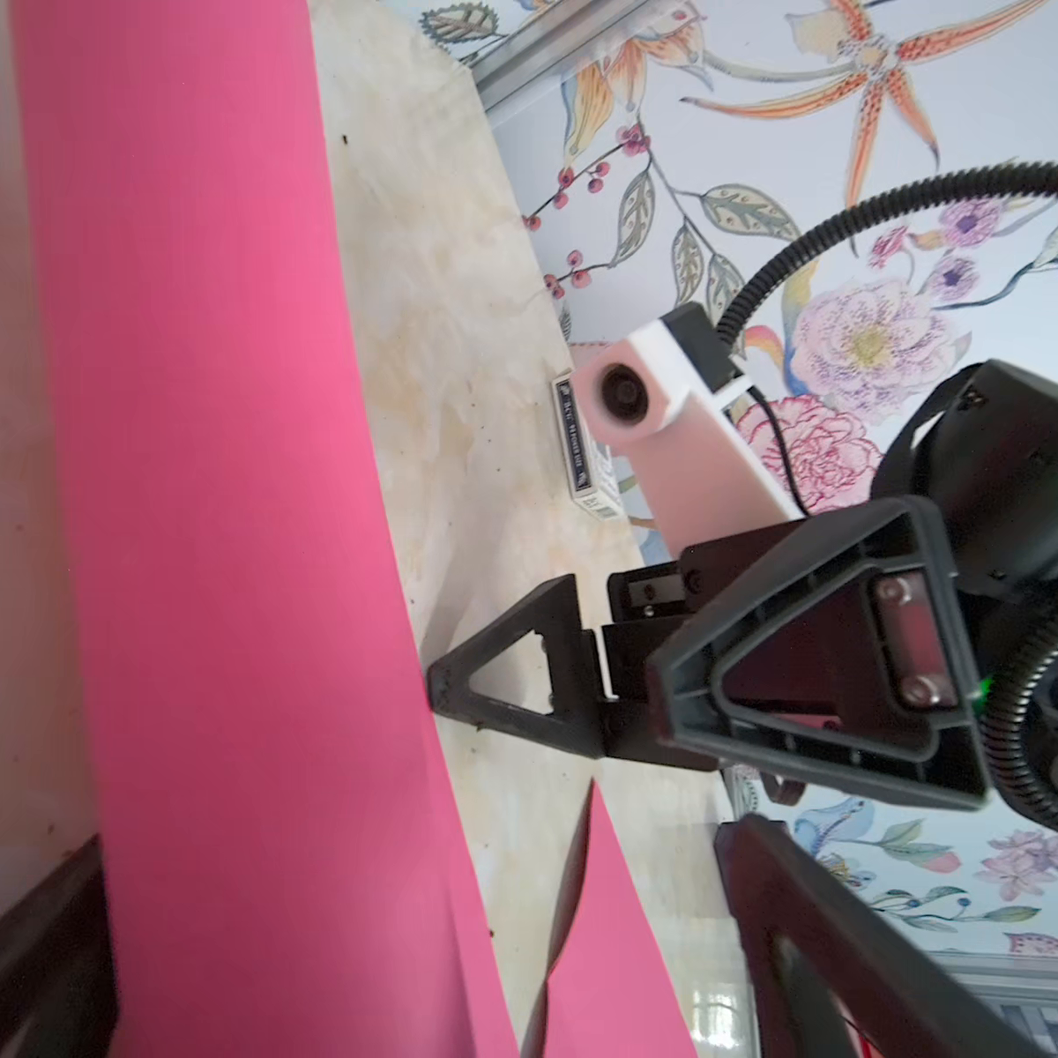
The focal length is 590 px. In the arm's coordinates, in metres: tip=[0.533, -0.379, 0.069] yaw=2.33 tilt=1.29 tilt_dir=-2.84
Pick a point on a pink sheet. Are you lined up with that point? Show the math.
Pink sheet: at (611, 1011)
Spot straight below the gripper: (220, 867)
Error right in the image ≈ 0.215 m
Error up in the image ≈ -0.038 m
Image right, in the arm's axes = (cos(yaw), sin(yaw)) = (cos(2.33), sin(2.33)) = (-0.688, 0.725)
Image up, in the arm's axes = (-sin(yaw), cos(yaw)) = (-0.725, -0.688)
Move = error right · image right + error up · image up = 0.215 · (-0.688, 0.725) + (-0.038) · (-0.725, -0.688) = (-0.120, 0.182) m
Target = tip + move = (0.533, -0.379) + (-0.120, 0.182) = (0.413, -0.197) m
Length of the move = √((-0.120)² + 0.182²) = 0.218 m
Lined up (within 0.02 m)? 0.218 ≥ 0.02, so no
